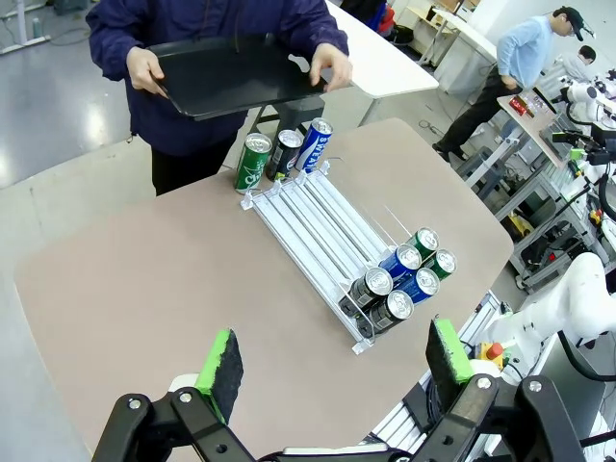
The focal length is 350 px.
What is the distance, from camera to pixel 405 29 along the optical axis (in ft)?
11.771

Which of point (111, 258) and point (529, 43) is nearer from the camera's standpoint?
point (111, 258)

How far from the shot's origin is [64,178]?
1.519 meters

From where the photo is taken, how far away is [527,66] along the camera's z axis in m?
1.678

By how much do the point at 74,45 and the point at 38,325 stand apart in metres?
2.789

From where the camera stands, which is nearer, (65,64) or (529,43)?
(529,43)

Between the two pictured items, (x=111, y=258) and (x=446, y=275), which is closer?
(x=111, y=258)

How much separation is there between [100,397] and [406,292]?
54.6 cm

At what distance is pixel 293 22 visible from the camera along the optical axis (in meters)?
0.725

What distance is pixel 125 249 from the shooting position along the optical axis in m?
0.571

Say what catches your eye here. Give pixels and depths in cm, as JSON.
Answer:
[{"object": "rack", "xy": [317, 216], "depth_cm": 75.3}]

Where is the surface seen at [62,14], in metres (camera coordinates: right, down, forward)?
(-2.395, -2.152, 2.287)

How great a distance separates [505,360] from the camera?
84.7 cm

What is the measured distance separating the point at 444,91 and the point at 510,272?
2330mm

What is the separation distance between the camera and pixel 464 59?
314.9 centimetres

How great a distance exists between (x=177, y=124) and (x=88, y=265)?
42.2cm

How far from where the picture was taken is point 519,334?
0.832m

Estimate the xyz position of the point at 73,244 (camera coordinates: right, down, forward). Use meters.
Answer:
(-0.425, 0.018, 0.536)
